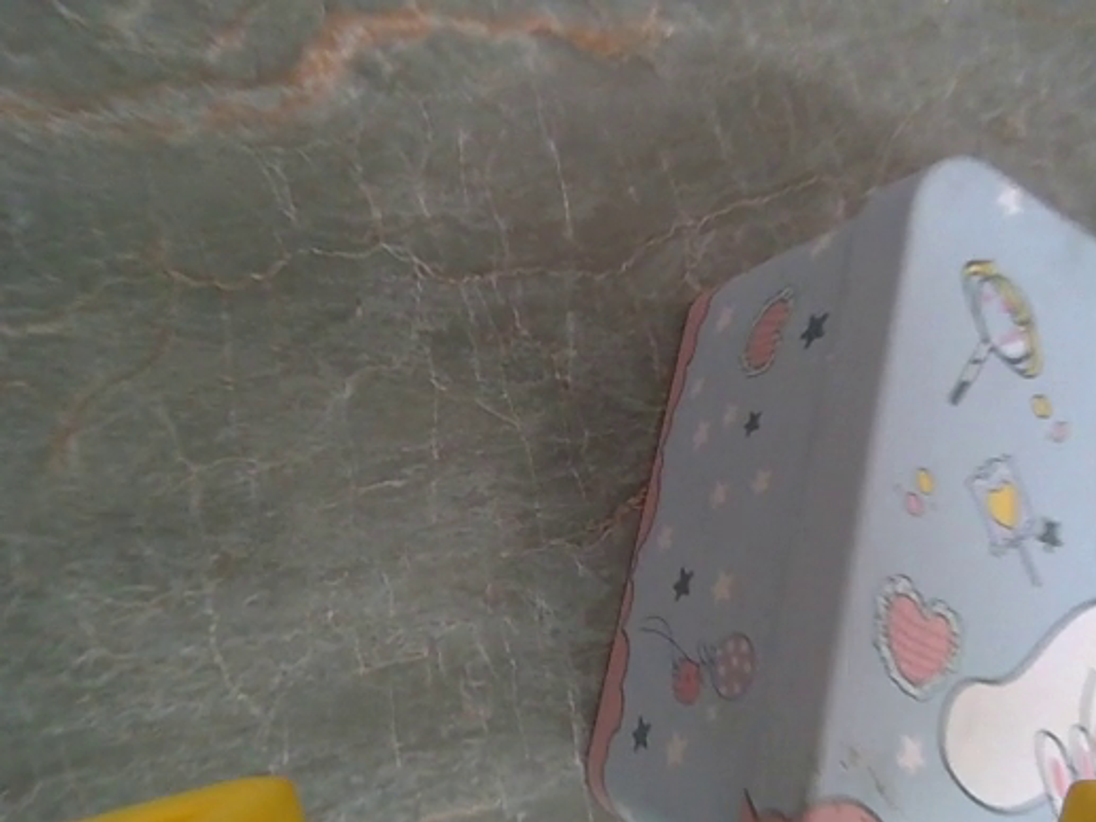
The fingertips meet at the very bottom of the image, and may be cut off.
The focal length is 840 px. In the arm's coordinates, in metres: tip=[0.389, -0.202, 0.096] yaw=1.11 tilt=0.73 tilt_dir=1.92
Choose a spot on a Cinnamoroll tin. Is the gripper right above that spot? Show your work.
Cinnamoroll tin: pixel (955, 488)
Spot straight below the gripper: (459, 707)
Offset right in the image ~ 0.056 m
Offset up in the image ~ 0.040 m
Image right, in the arm's axes = (cos(yaw), sin(yaw)) = (cos(1.11), sin(1.11)) = (0.445, 0.896)
Image up, in the arm's axes = (-sin(yaw), cos(yaw)) = (-0.896, 0.445)
Move = offset right * image right + offset up * image up = 0.056 * (0.445, 0.896) + 0.040 * (-0.896, 0.445) = (-0.011, 0.068) m
New position = tip + move = (0.389, -0.202) + (-0.011, 0.068) = (0.378, -0.134) m
Distance to move = sqrt((-0.011)**2 + 0.068**2) = 0.069 m
Lined up (within 0.02 m)? 0.069 >= 0.02, so no
